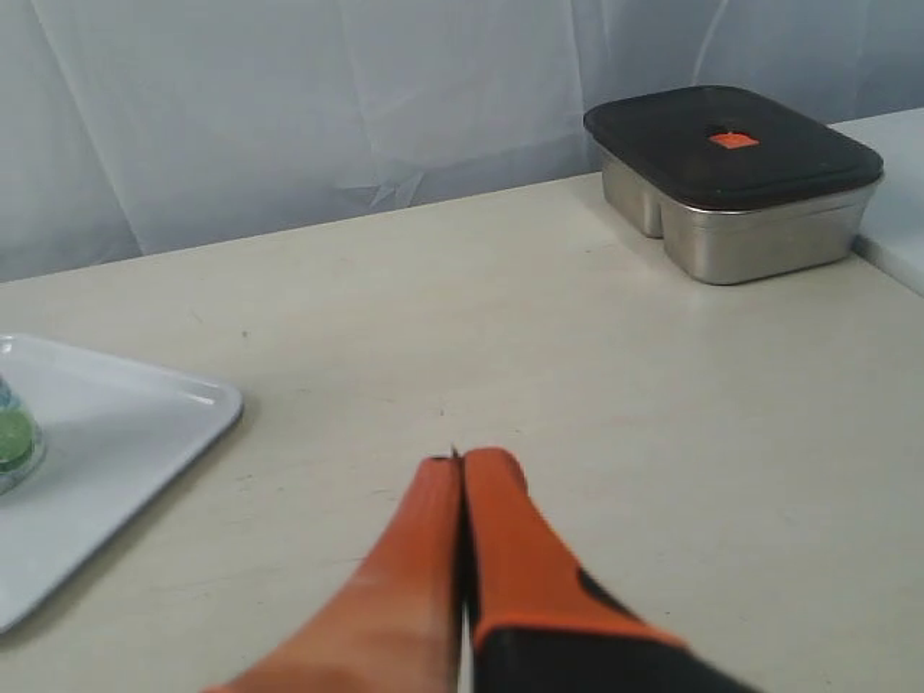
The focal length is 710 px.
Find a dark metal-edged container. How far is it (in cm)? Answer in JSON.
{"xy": [752, 191], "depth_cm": 47.0}
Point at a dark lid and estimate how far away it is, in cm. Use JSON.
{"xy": [719, 147], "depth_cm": 53.0}
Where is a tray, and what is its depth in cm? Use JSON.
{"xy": [126, 425], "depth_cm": 44.5}
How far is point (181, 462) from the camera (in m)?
0.401
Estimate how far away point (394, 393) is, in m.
0.442
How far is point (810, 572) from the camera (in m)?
0.306
